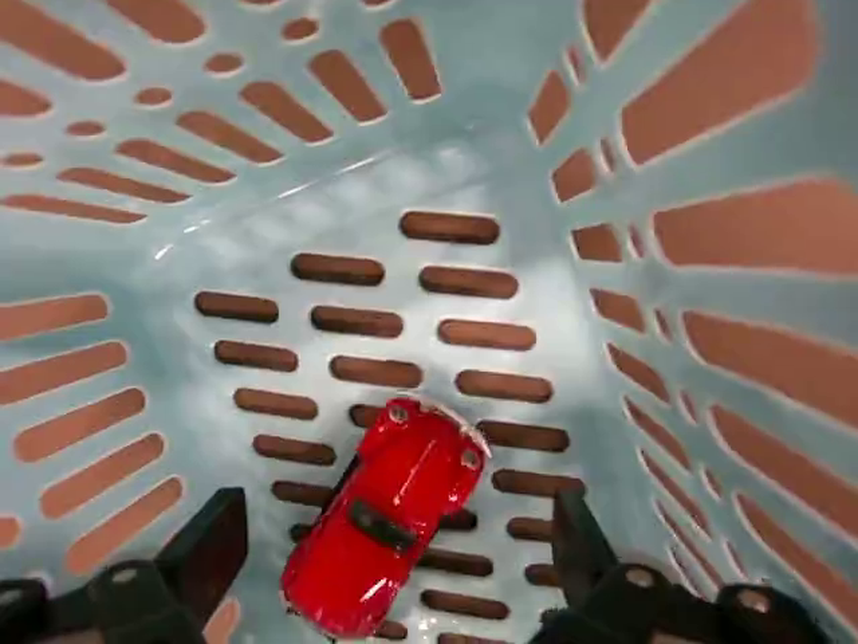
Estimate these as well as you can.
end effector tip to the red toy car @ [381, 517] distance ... 2.4 centimetres
